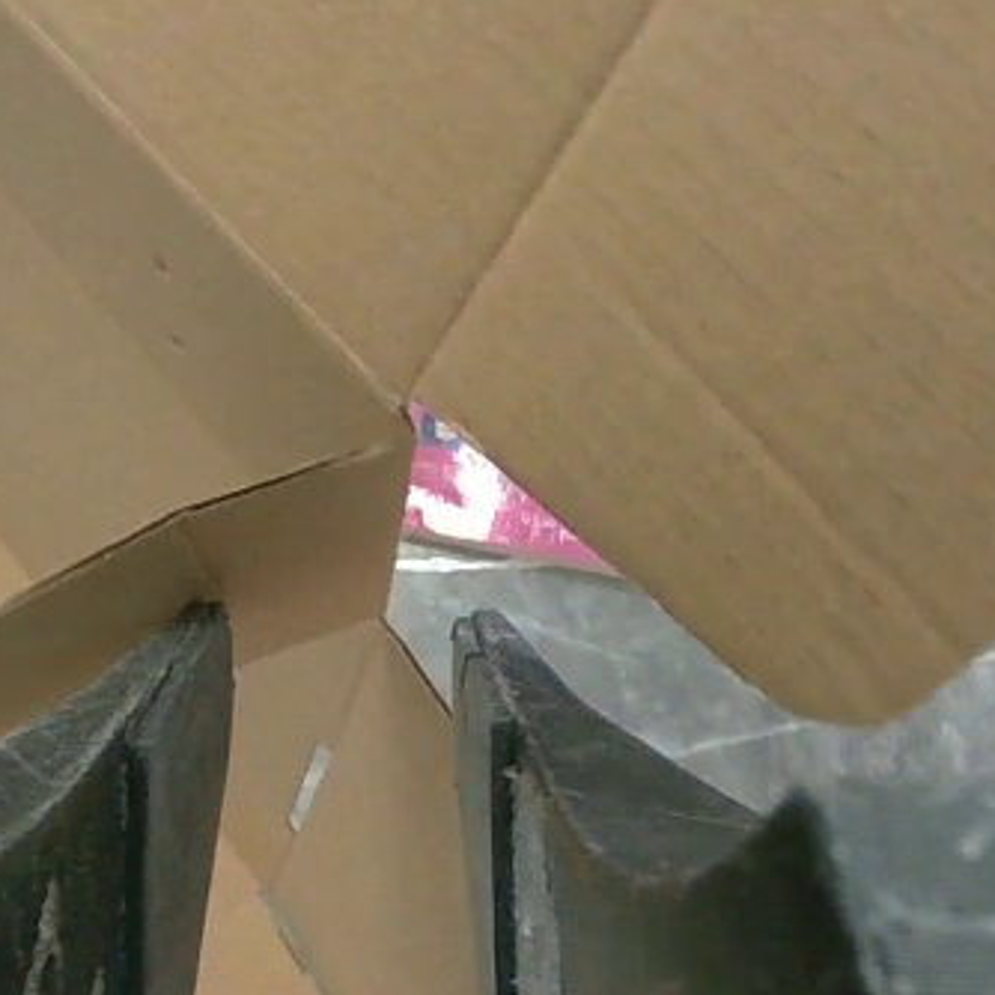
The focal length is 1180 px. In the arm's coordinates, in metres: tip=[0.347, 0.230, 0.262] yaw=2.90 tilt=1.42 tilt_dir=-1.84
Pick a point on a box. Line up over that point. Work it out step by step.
Box: at (811, 168)
Going straight down, the gripper lands at: (227, 948)
Gap right in the image ≈ 0.025 m
Gap up in the image ≈ 0.010 m
Image right, in the arm's axes = (cos(yaw), sin(yaw)) = (cos(2.90), sin(2.90)) = (-0.971, 0.239)
Image up, in the arm's axes = (-sin(yaw), cos(yaw)) = (-0.239, -0.971)
Move = gap right · image right + gap up · image up = 0.025 · (-0.971, 0.239) + 0.010 · (-0.239, -0.971) = (-0.027, -0.004) m
Target = tip + move = (0.347, 0.230) + (-0.027, -0.004) = (0.320, 0.226) m
Distance to move = √((-0.027)² + (-0.004)²) = 0.027 m
Already lined up (within 0.02 m)? 0.027 ≥ 0.02, so no
